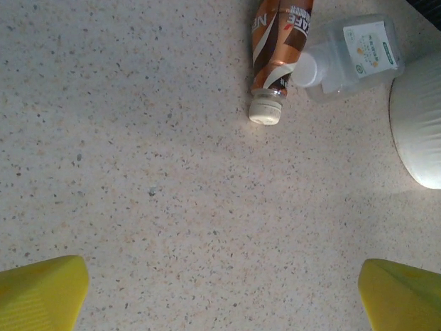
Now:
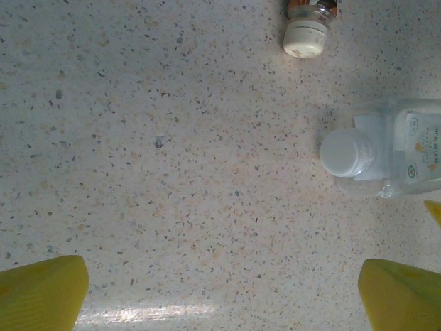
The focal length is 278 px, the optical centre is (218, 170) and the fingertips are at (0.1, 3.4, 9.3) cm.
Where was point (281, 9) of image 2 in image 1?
[247, 90]
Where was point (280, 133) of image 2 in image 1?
[250, 183]
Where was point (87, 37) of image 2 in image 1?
[102, 116]
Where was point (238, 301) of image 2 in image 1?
[216, 327]
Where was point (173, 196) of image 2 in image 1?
[162, 234]
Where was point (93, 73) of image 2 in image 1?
[104, 141]
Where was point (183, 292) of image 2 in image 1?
[169, 316]
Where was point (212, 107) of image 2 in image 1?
[194, 164]
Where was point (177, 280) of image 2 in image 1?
[163, 305]
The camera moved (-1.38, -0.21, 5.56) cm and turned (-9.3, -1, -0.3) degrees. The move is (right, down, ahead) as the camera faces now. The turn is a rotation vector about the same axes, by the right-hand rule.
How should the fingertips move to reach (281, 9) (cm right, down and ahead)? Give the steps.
In image 1: (247, 90)
Lens distortion: small
Without the rotation = (247, 90) rotated by (9.3, 1, 0.3) degrees = (254, 38)
Parallax in y = 38 − 9 = 29 px
Pixels from centre = 38 − 170 = -132 px
Depth = (focal length × move down − pixels from centre × move ahead) ÷ parallax = (278 × (-0.21) − (-132) × 5.56) ÷ 29 = (-58.38 − (-733.92)) ÷ 29 = 675.54 ÷ 29 = 23.3 cm
Right of the camera ≈ 5.4 cm
Down from the camera ≈ -13.6 cm
From the fingertips = (right, down, depth) − fingertips = (5.4, -13.6, 23.3) − (0.1, 3.4, 9.3) = (5.3, -17.0, 14.0) cm
Would the fingertips close on that exact spot? no
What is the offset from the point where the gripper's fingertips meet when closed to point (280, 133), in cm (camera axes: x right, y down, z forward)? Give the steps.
In image 1: (250, 183)
Lens distortion: small
Without the rotation = (250, 183) rotated by (9.3, 1, 0.3) degrees = (255, 138)
Parallax in x = 255 − 280 = -25 px
Pixels from centre = 255 − 218 = 37 px
Depth = (focal length × move right − pixels from centre × move ahead) ÷ parallax = (278 × (-1.38) − 37 × 5.56) ÷ (-25) = (-383.64 − 205.72) ÷ (-25) = -589.36 ÷ (-25) = 23.6 cm
Right of the camera = (x − centre x) × depth ÷ focal length = (280 − 218) × 23.6 ÷ 278 = 5.3 cm
Down from the camera = (y − centre y) × depth ÷ focal length = (133 − 170) × 23.6 ÷ 278 = -3.1 cm
From the fingertips = (right, down, depth) − fingertips = (5.3, -3.1, 23.6) − (0.1, 3.4, 9.3) = (5.2, -6.5, 14.3) cm
Would the fingertips close on that exact spot? no
